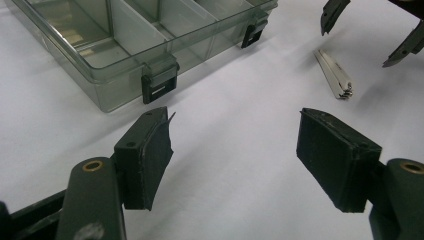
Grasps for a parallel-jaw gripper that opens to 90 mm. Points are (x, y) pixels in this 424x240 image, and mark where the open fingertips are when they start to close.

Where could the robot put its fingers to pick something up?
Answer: [[311, 71], [353, 79]]

